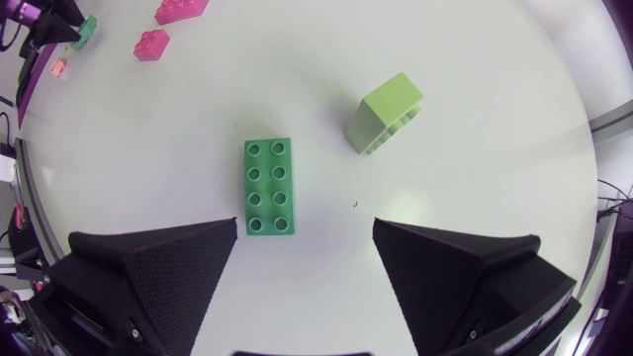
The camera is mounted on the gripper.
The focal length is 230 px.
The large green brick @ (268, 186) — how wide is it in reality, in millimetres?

roughly 31 mm

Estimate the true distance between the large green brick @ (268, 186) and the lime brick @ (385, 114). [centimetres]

roughly 8.2 cm

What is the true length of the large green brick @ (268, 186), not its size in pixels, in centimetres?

roughly 6.1 cm

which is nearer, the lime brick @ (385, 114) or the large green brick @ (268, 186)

the lime brick

